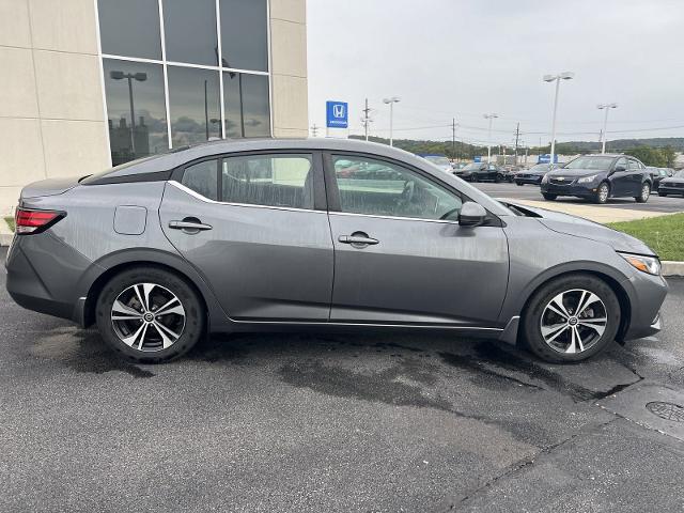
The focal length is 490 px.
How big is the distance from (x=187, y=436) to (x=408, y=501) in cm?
123

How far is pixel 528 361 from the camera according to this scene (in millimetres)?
3715

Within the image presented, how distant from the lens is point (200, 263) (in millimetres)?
3320

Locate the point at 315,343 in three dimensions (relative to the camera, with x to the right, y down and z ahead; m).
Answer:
(-0.21, 0.70, 3.96)

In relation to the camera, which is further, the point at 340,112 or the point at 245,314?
the point at 340,112

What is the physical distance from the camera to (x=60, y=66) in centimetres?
1055

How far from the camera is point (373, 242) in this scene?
3301 millimetres

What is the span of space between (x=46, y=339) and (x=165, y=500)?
95.0 inches

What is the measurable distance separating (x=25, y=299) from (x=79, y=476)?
1.66m

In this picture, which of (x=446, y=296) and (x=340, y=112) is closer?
(x=446, y=296)

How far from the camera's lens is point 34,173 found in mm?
10688

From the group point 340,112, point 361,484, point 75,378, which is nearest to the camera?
point 361,484

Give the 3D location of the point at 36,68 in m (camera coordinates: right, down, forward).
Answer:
(-6.45, -3.96, 10.38)

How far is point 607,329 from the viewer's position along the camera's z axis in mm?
3611

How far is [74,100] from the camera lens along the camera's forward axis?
1079 centimetres

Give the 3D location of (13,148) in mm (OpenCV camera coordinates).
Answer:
(-7019, -2317, 10492)

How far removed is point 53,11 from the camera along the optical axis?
34.0ft

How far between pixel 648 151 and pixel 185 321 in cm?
7567

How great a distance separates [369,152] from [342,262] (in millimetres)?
824

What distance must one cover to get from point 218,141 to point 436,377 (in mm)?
2331

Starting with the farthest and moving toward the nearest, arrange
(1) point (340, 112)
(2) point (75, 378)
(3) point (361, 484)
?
1. (1) point (340, 112)
2. (2) point (75, 378)
3. (3) point (361, 484)

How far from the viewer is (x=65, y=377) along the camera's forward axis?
3.30m

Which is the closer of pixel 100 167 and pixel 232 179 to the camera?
pixel 232 179
